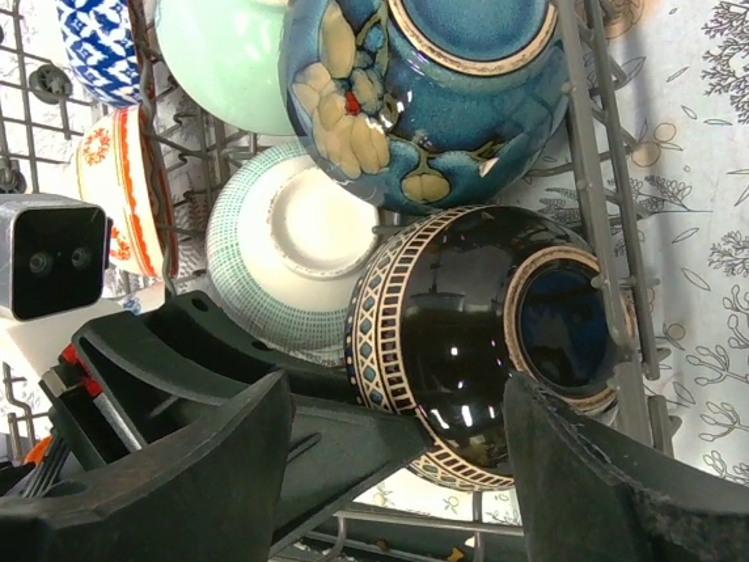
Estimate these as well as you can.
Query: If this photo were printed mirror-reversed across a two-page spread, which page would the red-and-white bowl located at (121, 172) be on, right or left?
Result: right
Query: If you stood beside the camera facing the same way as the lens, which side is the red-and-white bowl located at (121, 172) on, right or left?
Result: left
